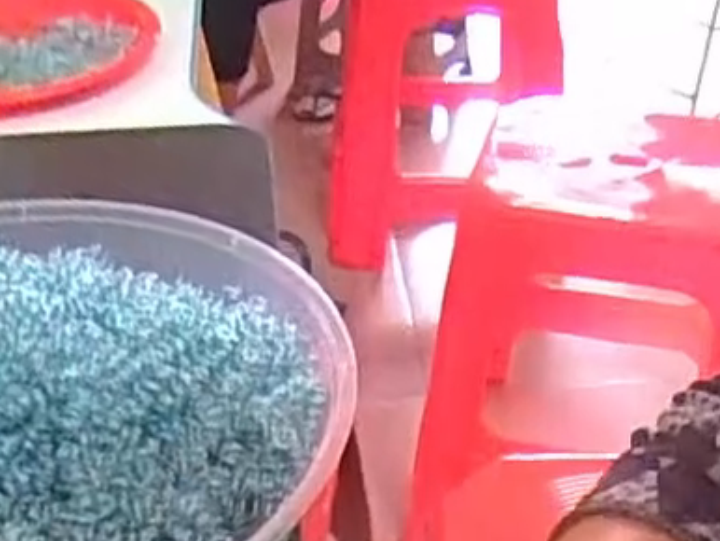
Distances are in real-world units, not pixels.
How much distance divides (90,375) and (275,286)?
0.292 ft

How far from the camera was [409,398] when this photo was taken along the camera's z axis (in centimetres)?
152.7

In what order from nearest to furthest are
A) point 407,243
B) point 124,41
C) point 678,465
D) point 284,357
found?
point 678,465 → point 284,357 → point 124,41 → point 407,243

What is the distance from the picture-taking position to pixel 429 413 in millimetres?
1457

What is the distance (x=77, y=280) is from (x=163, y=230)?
0.189 ft

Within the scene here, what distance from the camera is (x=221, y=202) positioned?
632 millimetres

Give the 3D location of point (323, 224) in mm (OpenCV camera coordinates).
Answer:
(-63, -80, 2060)

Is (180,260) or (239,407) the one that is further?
(180,260)

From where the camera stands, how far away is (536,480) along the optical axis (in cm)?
76.6

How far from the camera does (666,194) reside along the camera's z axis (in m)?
1.097

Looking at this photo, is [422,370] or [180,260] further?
[422,370]

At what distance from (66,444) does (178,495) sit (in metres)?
0.040

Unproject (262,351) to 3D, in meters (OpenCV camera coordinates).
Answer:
(-0.033, 0.028, 0.392)

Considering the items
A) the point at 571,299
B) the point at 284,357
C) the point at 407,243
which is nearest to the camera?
the point at 284,357

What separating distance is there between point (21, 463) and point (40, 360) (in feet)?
0.108

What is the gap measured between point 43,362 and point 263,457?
76 millimetres

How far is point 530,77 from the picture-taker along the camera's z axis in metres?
2.071

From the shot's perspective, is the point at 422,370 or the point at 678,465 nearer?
the point at 678,465

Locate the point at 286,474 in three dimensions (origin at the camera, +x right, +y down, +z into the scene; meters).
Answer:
(-0.023, 0.066, 0.365)

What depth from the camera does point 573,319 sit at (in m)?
1.477

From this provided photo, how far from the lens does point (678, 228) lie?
3.475ft

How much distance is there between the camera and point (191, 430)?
365mm

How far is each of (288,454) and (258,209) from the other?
0.282 m
